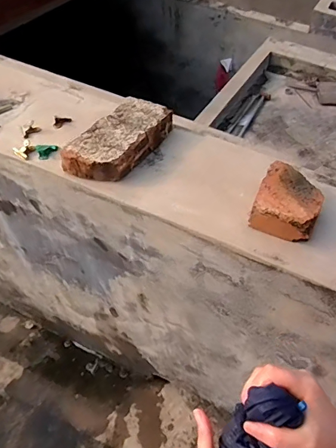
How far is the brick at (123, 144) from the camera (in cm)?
80.8
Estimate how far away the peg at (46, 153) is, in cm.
80.5
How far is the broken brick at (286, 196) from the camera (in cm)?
72.0
